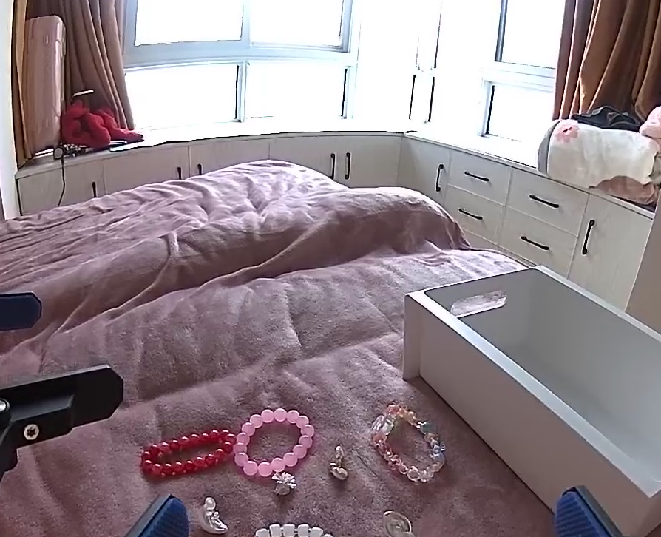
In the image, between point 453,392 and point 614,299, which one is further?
point 614,299

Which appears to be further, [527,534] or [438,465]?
[438,465]

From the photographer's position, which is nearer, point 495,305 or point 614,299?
point 495,305

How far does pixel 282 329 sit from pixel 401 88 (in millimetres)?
2795

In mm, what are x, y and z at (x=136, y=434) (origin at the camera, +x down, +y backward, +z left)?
(142, -367, 181)

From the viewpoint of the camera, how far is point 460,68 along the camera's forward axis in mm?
2653

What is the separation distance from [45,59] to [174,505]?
201.5 centimetres

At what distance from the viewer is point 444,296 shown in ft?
1.484

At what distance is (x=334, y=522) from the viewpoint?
11.70 inches

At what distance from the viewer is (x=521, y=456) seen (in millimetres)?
316

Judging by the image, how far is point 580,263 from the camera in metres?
1.472

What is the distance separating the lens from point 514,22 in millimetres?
2184

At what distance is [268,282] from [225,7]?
2205 millimetres

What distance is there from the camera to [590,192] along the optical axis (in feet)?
4.545

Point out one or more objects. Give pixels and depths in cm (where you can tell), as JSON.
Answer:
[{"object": "empty white box", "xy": [577, 392], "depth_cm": 42.5}, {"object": "multicolour crystal bracelet", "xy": [409, 442]}, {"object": "pink bead bracelet", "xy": [275, 440]}, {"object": "red bead bracelet", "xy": [187, 452]}]

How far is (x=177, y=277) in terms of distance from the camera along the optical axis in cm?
60.9

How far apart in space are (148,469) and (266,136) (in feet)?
5.826

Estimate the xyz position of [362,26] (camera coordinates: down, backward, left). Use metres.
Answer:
(-1.553, -2.587, -0.162)
